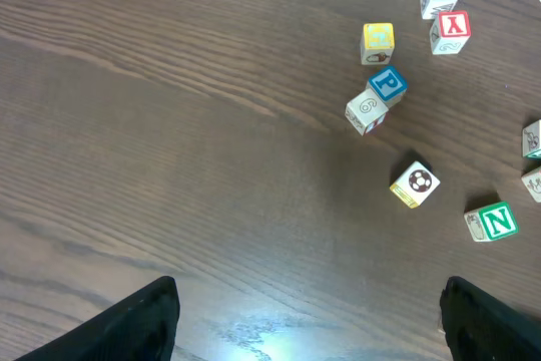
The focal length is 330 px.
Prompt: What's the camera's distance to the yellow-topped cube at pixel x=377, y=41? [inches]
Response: 13.1

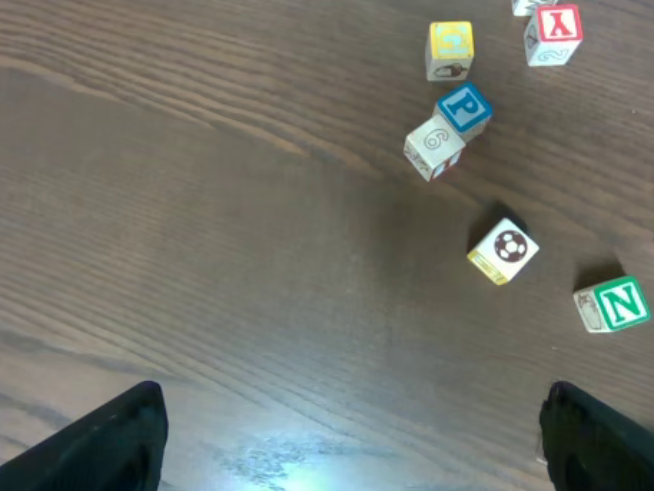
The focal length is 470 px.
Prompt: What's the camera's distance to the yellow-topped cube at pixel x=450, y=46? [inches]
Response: 13.2

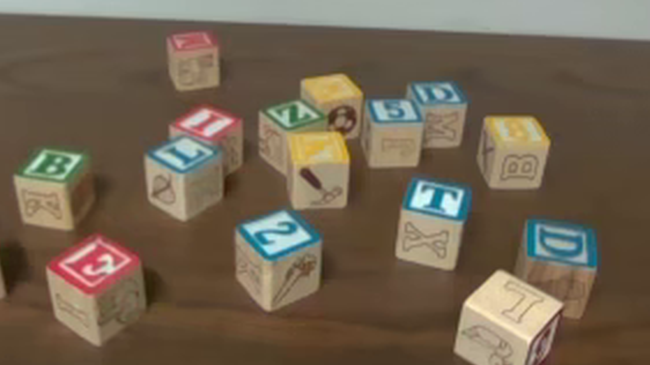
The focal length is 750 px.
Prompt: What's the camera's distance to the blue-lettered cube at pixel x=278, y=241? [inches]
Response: 13.1

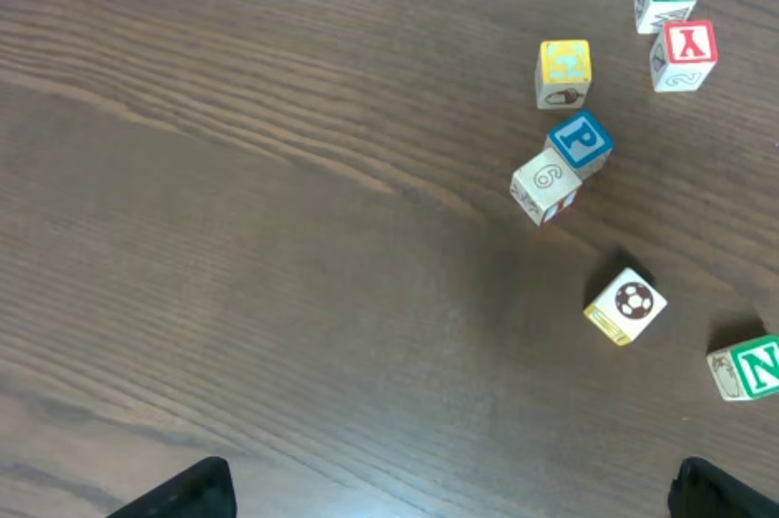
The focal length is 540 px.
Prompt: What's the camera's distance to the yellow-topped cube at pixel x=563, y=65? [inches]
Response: 13.2

